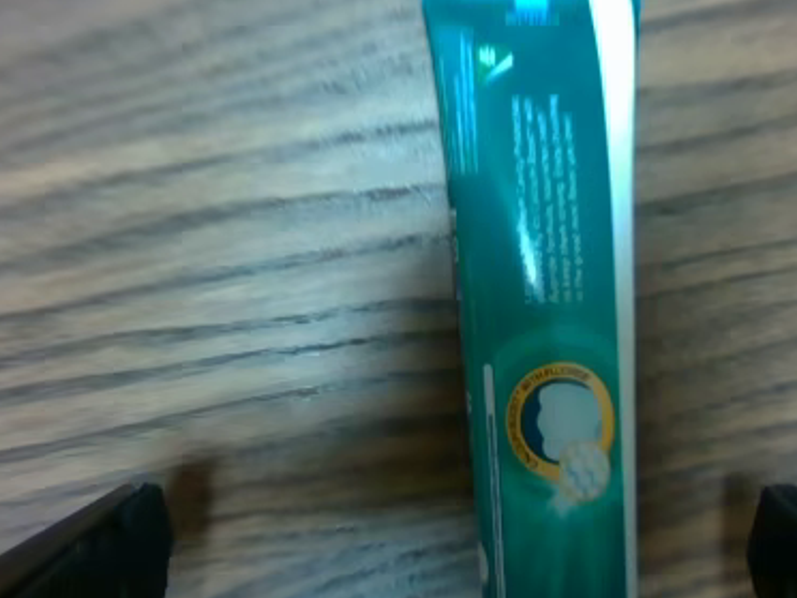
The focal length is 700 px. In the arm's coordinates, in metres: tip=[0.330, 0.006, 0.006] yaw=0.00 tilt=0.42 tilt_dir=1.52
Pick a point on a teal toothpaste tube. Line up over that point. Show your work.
Teal toothpaste tube: pixel (530, 7)
Where the gripper would land: (447, 489)
Gap right in the picture ≈ 0.012 m
Gap up in the picture ≈ 0.074 m
Picture right, in the arm's axes = (cos(yaw), sin(yaw)) = (cos(0.00), sin(0.00)) = (1.000, 0.000)
Picture up, in the arm's axes = (-sin(yaw), cos(yaw)) = (0.000, 1.000)
Move = gap right × picture right + gap up × picture up = 0.012 × (1.000, 0.000) + 0.074 × (0.000, 1.000) = (0.012, 0.074) m
New position = tip + move = (0.330, 0.006) + (0.012, 0.074) = (0.342, 0.080) m
Length of the move = √(0.012² + 0.074²) = 0.075 m
Lined up before the move (within 0.02 m)? 0.075 ≥ 0.02, so no
